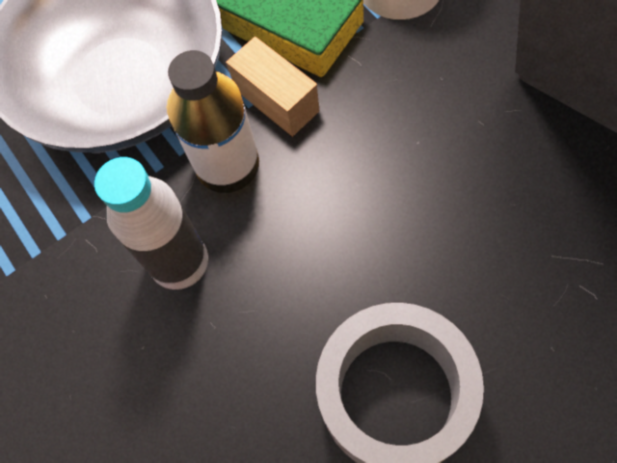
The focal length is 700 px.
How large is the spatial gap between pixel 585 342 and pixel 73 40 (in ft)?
1.596

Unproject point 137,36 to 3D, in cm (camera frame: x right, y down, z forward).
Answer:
(-15.1, -17.2, 61.3)

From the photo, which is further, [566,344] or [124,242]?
[566,344]

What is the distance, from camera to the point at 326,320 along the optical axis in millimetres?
506

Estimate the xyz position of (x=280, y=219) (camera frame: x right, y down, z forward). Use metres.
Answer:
(-0.022, -0.009, 0.539)

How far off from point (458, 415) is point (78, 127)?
1.234 feet

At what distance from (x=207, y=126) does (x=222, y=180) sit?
7.3 centimetres

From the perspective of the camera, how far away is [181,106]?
0.459 metres

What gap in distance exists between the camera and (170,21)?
0.608 m

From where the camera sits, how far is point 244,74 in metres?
0.547

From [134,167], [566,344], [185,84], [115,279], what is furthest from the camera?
[115,279]

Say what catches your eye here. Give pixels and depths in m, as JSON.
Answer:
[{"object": "bottle", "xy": [211, 122], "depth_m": 0.464}, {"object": "bowl", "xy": [96, 67], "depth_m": 0.604}, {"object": "block", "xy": [274, 86], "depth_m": 0.541}]

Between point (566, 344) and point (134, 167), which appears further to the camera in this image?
point (566, 344)

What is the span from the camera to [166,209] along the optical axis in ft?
1.422

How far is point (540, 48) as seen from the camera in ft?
1.611

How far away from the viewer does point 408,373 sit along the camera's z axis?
1.597ft

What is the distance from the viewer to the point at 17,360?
51.2cm

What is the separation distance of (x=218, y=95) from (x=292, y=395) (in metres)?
0.212
